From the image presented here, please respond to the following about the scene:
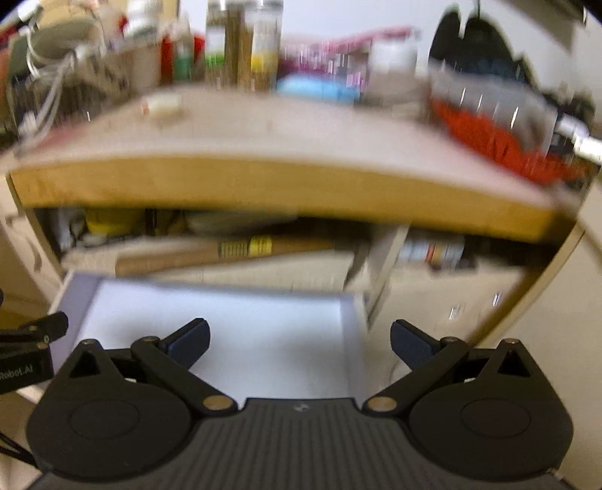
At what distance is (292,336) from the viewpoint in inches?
14.75

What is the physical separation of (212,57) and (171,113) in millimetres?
178

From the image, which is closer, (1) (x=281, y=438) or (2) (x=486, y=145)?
(1) (x=281, y=438)

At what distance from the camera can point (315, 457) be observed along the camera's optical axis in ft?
0.132

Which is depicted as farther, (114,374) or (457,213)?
(457,213)

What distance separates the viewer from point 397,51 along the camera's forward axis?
0.349 m

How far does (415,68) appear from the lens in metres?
0.377

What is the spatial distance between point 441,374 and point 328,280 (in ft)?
0.902

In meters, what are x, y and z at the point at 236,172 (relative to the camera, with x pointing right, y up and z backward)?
(-0.048, 0.064, -0.210)

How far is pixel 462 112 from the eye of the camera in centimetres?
24.1

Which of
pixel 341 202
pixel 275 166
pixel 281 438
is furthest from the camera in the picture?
pixel 341 202

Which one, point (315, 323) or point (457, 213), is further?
point (315, 323)

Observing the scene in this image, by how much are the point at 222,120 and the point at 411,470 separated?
276mm

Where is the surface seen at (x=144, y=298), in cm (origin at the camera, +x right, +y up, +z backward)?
(-23.7, -6.7, -38.3)

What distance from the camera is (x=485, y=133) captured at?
0.234 m

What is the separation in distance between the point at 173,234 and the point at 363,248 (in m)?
0.258

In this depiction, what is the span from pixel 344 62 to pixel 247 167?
31.8 centimetres

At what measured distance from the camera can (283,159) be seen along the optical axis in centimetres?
20.3

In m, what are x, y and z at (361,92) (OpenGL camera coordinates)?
(0.088, 0.227, -0.340)

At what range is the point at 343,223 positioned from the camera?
38.4 centimetres

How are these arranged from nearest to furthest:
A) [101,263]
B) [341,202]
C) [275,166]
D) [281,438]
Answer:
[281,438]
[275,166]
[341,202]
[101,263]

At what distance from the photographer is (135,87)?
348 millimetres

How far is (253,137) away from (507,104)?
0.846 ft
